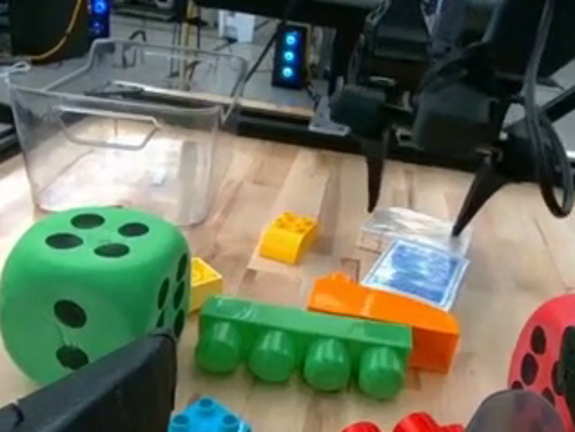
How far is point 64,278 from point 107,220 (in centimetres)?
5.3

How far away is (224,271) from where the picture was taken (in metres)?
0.46

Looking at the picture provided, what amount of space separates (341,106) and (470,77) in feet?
0.38

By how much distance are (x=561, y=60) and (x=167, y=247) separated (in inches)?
11.10

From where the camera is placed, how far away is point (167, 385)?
3.96 inches

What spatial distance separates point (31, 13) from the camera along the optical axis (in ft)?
12.86

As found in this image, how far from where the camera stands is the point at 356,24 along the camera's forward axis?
3.690 feet

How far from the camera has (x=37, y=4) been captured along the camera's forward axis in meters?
3.92

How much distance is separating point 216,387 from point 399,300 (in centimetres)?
12.9

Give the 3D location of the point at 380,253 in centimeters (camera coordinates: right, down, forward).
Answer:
(8.1, 3.3, 50.7)

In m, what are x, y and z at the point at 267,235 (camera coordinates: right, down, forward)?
(-0.016, 0.016, 0.484)

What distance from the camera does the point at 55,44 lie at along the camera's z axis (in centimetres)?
408.8

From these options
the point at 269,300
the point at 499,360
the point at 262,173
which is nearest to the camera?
the point at 499,360

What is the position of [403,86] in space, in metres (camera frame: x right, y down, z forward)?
(0.099, -0.110, 0.501)

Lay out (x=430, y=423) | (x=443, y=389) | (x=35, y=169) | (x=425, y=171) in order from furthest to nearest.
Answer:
(x=425, y=171) > (x=35, y=169) > (x=443, y=389) > (x=430, y=423)

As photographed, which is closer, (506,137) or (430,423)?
(430,423)

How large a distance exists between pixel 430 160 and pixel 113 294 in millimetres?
531

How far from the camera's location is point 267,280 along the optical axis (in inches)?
17.73

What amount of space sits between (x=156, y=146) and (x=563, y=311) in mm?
329

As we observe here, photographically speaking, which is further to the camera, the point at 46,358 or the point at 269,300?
the point at 269,300

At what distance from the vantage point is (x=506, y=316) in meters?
0.44

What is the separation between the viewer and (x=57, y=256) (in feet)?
0.96

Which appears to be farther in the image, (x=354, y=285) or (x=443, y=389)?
(x=354, y=285)
